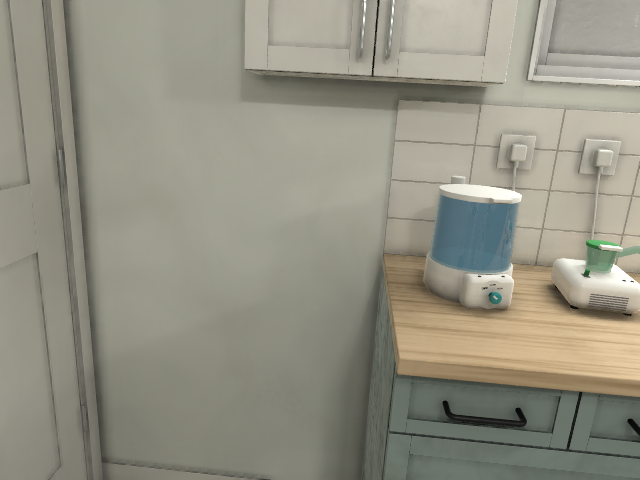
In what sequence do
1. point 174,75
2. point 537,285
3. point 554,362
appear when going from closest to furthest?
point 554,362, point 537,285, point 174,75

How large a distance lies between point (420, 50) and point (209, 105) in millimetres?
544

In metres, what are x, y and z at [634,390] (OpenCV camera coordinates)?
(0.481, 0.230, 0.725)

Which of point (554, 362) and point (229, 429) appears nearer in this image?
point (554, 362)

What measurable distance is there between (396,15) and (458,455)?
2.800 feet

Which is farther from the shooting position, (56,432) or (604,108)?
(56,432)

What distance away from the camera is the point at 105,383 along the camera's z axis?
1468 mm

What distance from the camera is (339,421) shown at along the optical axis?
4.704 ft

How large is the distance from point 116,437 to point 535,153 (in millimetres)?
1499

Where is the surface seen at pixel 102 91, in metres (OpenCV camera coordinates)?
(-0.564, -0.385, 1.228)

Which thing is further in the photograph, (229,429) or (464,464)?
(229,429)

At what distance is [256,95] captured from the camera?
1198 millimetres

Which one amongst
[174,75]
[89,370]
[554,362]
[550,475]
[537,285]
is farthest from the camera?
[89,370]

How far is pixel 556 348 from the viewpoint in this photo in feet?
2.639

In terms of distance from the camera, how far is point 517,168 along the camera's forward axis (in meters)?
1.178

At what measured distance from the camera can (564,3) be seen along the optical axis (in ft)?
3.925

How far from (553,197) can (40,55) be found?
1294mm

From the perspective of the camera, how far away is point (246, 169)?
1.251m

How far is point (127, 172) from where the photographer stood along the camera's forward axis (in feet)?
4.202

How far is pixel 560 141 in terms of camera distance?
116.1 centimetres

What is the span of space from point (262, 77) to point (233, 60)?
0.271ft

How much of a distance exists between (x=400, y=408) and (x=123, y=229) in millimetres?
919

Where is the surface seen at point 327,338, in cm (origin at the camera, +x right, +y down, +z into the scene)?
(2.2, 28.3, 136.3)
